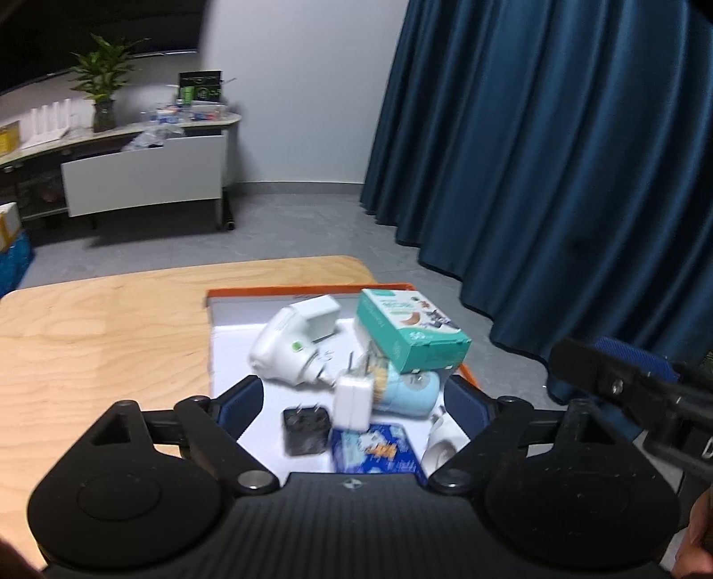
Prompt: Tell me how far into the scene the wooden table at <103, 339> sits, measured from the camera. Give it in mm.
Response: Around 238 mm.

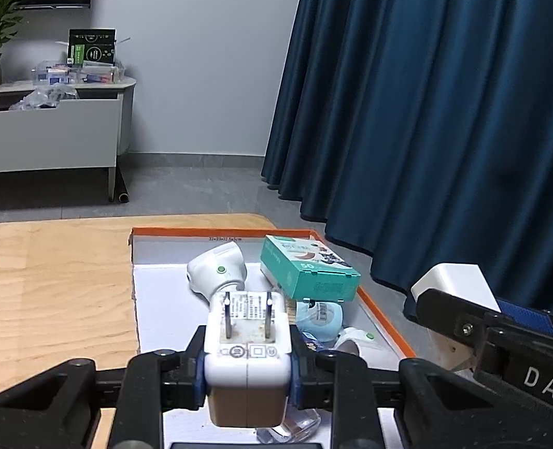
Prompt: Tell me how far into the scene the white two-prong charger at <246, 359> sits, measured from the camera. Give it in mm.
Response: Around 101 mm.

